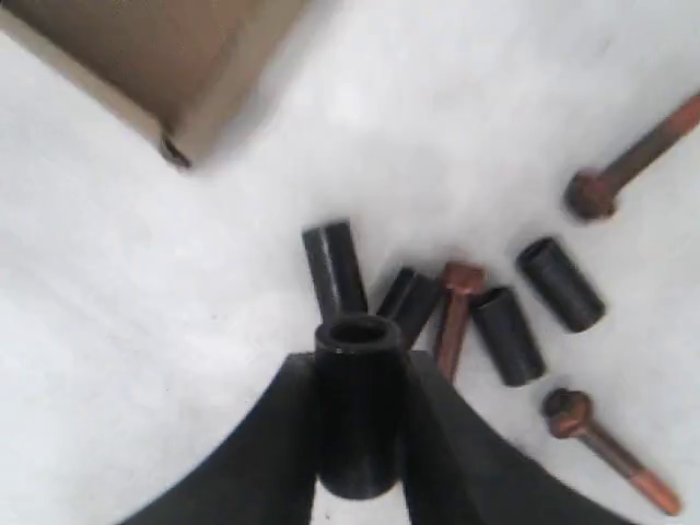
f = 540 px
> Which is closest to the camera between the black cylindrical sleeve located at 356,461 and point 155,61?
The black cylindrical sleeve located at 356,461, by the look of it.
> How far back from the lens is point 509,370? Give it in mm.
It's about 234mm away.
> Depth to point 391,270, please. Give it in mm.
Estimated at 250mm.
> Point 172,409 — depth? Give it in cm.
Its depth is about 22.5cm.
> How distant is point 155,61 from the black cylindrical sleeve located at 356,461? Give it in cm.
My estimate is 19.2cm.
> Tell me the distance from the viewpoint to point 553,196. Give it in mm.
It's about 277mm away.
